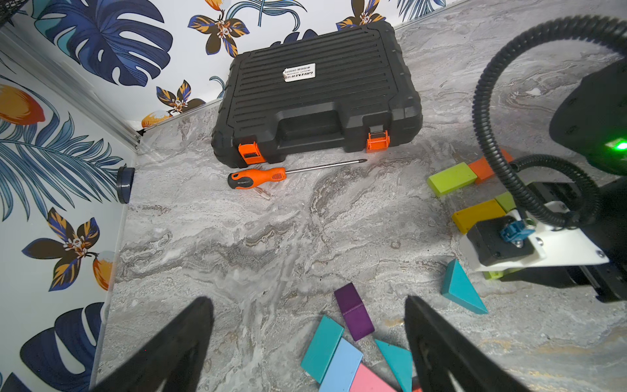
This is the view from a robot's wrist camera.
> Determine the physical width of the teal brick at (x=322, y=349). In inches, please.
It's about 1.2 in across.
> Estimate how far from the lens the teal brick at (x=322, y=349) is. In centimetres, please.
Roughly 26.8 cm from the viewpoint.
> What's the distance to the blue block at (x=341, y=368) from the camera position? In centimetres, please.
About 25.4 cm.
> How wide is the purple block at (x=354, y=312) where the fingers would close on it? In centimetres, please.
Something like 2.9 cm.
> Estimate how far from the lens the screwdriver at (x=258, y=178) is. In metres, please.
0.404 m from the camera.
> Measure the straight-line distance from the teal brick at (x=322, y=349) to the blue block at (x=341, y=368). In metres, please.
It's about 0.028 m.
